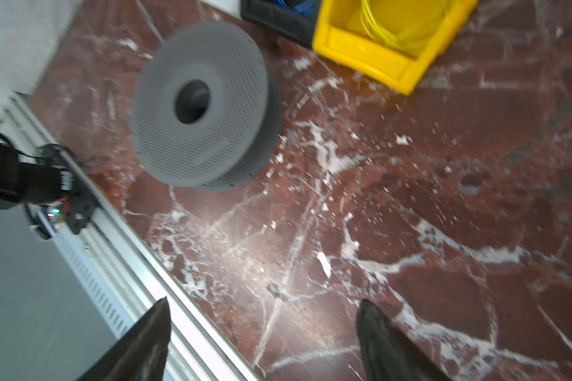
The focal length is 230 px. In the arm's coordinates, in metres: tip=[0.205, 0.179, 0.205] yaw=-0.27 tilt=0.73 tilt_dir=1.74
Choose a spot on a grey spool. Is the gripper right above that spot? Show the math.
Grey spool: at (224, 153)
Going straight down, the gripper lands at: (317, 251)
Error right in the image: about -0.089 m
Error up in the image: about 0.103 m
Image right, in the arm's axes = (cos(yaw), sin(yaw)) = (cos(-0.27), sin(-0.27)) = (0.964, -0.267)
Image up, in the arm's axes = (-sin(yaw), cos(yaw)) = (0.267, 0.964)
Move = error right * image right + error up * image up = -0.089 * (0.964, -0.267) + 0.103 * (0.267, 0.964) = (-0.058, 0.123) m
Target = tip + move = (0.205, 0.179) + (-0.058, 0.123) = (0.147, 0.302) m
Length of the move = sqrt((-0.058)^2 + 0.123^2) = 0.136 m
Lined up (within 0.02 m)? 0.136 >= 0.02, so no
